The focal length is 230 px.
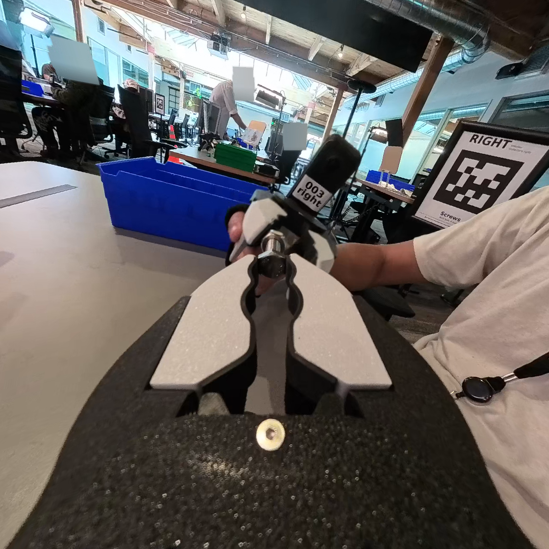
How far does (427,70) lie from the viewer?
3234mm

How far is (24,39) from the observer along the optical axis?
3428 millimetres

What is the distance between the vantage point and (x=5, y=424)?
0.492 ft

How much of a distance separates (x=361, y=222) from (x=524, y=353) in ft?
9.90

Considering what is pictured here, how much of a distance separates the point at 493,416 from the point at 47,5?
8.34 metres

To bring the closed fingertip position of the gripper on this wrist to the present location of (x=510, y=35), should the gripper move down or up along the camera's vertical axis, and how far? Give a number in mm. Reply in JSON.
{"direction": "up", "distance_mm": 3049}

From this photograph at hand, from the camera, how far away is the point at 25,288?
248 millimetres

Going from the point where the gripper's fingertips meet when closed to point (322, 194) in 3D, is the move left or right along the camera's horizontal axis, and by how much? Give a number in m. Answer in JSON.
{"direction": "right", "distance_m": 0.057}

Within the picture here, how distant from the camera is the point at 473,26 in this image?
2758 mm

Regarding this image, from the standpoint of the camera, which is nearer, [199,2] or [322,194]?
[322,194]

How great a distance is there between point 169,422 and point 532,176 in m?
0.93

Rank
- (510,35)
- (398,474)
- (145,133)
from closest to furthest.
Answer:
(398,474)
(145,133)
(510,35)

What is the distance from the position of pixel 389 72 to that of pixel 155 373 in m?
7.03

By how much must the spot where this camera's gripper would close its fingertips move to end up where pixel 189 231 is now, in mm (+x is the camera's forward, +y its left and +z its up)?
(277, 154, 70)

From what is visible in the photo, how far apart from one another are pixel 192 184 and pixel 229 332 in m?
0.57

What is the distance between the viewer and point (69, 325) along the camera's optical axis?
22.3cm

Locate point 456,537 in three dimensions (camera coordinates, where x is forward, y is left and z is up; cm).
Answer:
(3.7, -2.9, -4.2)

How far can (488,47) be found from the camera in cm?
304.2

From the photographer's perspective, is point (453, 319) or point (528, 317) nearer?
point (528, 317)

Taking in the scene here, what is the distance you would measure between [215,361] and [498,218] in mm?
496

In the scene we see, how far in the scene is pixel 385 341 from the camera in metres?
0.07

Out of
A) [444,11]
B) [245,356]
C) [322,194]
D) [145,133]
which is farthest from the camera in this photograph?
[444,11]

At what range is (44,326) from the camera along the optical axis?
8.52 inches

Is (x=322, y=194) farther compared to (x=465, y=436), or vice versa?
(x=322, y=194)

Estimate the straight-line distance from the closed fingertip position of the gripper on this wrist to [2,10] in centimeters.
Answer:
763.5

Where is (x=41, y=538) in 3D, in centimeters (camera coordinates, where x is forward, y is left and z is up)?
(3.9, 3.9, -4.5)

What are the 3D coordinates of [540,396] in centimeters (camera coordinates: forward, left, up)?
(27.3, -31.6, -14.4)
